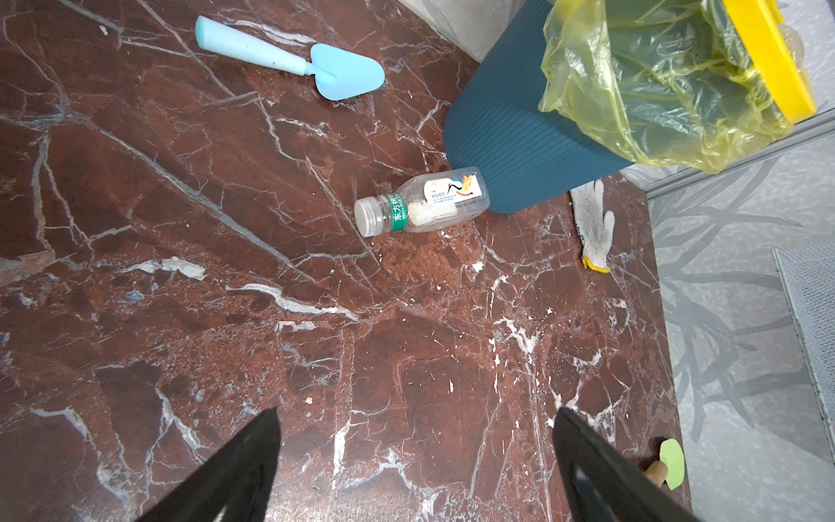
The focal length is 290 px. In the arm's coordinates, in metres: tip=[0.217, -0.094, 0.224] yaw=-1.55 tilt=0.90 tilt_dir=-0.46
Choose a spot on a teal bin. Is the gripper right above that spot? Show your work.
Teal bin: at (529, 149)
Going straight down, the gripper lands at: (295, 382)
Gap right in the image ≈ 0.210 m
Gap up in the image ≈ 0.236 m
Image right, in the arm's axes = (cos(yaw), sin(yaw)) = (cos(-1.55), sin(-1.55)) = (0.021, -1.000)
Image up, in the arm's axes = (-sin(yaw), cos(yaw)) = (1.000, 0.021)
Move = gap right × image right + gap up × image up = 0.210 × (0.021, -1.000) + 0.236 × (1.000, 0.021) = (0.240, -0.205) m
Goal = tip + move = (0.217, -0.094) + (0.240, -0.205) = (0.457, -0.299) m
Distance to move = √(0.240² + (-0.205)²) = 0.316 m
Lined up (within 0.02 m)? 0.316 ≥ 0.02, so no
